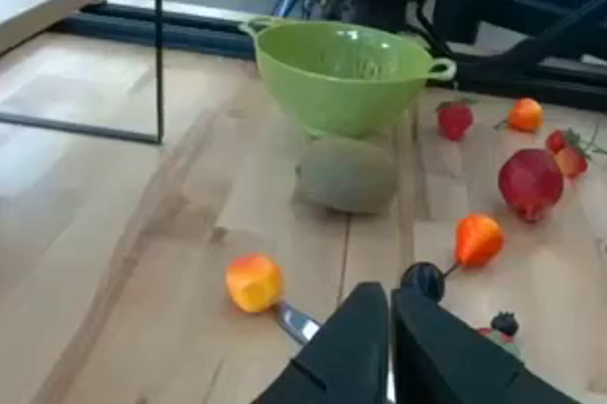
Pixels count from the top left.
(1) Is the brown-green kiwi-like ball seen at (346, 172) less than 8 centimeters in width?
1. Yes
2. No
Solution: 1
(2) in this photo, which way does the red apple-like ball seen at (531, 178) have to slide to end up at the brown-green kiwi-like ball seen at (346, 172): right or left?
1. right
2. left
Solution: 2
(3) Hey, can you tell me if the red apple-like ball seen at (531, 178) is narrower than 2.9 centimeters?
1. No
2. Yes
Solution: 1
